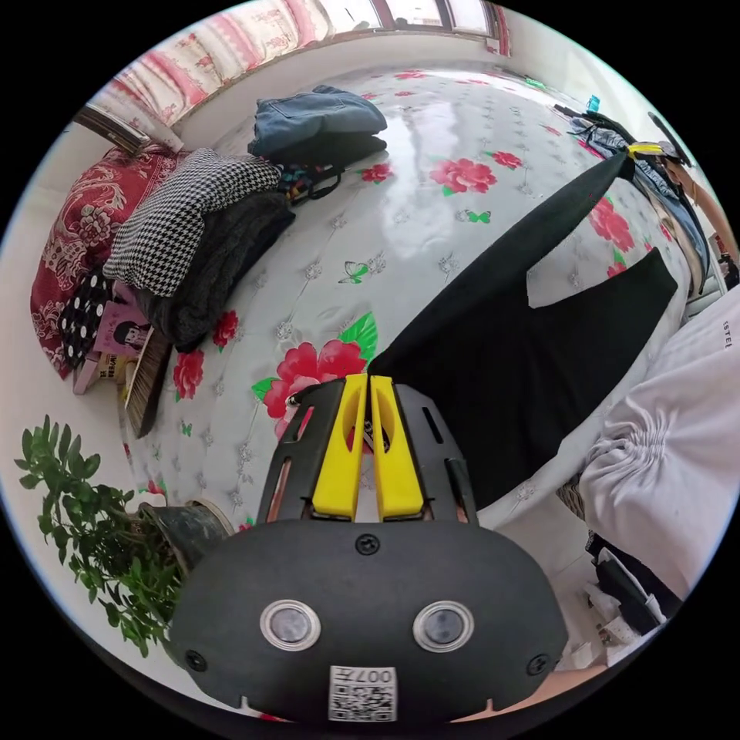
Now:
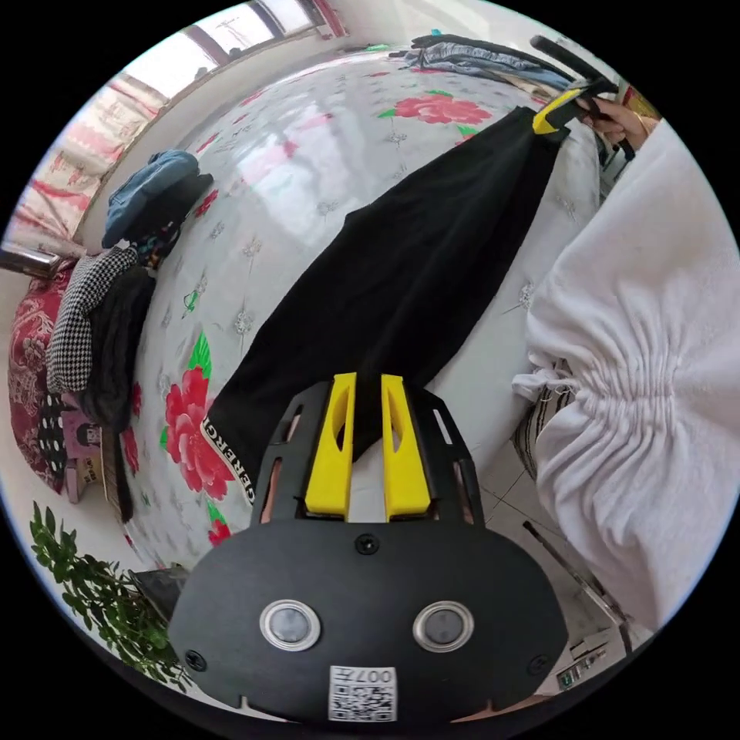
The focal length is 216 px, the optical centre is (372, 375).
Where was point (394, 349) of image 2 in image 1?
[539, 415]
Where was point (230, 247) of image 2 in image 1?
[420, 246]
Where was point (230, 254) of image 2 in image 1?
[420, 254]
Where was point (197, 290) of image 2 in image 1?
[369, 266]
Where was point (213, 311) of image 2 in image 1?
[391, 300]
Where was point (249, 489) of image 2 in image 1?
hidden
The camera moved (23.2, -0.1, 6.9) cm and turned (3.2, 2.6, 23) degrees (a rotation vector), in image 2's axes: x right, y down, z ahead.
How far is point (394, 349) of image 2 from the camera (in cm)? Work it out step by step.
In image 1: (539, 415)
Lens distortion: too large to triangulate
Depth by eye ≈ 21.4 cm
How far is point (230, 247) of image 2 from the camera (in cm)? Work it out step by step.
In image 1: (420, 246)
Lens distortion: too large to triangulate
Depth by eye ≈ 30.2 cm
